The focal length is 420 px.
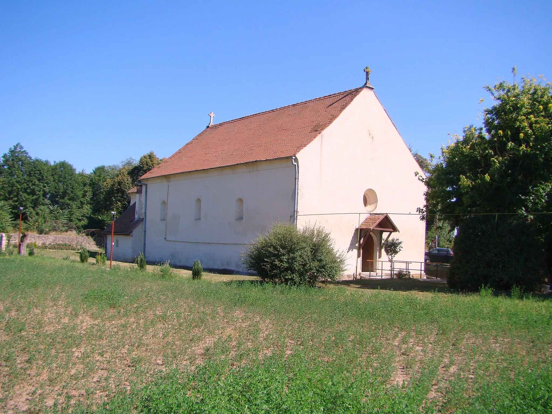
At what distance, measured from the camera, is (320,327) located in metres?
9.45

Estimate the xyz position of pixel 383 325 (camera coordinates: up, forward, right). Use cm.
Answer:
(-276, 975, 250)

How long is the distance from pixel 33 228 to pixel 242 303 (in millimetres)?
53864

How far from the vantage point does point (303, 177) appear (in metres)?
19.5

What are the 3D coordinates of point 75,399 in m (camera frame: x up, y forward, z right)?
(-2.83, 6.16, -2.96)

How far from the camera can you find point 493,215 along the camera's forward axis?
16.1 metres

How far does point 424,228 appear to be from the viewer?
24844mm

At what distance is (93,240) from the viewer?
5053 centimetres

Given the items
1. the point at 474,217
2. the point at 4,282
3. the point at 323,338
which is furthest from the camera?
the point at 474,217

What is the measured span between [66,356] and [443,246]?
178ft

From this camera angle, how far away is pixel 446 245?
55188mm

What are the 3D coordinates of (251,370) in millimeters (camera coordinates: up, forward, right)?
(-2547, 6531, -385)

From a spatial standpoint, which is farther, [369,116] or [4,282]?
[369,116]

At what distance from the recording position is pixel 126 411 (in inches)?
211

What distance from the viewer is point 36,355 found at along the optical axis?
303 inches

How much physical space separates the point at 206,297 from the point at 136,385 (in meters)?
6.43

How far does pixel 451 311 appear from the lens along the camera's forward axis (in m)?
11.0

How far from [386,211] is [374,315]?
1322cm

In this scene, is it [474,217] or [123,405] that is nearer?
[123,405]

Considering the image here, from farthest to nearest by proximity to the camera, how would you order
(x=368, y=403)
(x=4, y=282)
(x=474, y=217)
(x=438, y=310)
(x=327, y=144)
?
(x=327, y=144) → (x=474, y=217) → (x=4, y=282) → (x=438, y=310) → (x=368, y=403)

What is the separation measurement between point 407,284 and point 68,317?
14.1m

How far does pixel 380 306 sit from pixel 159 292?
699cm
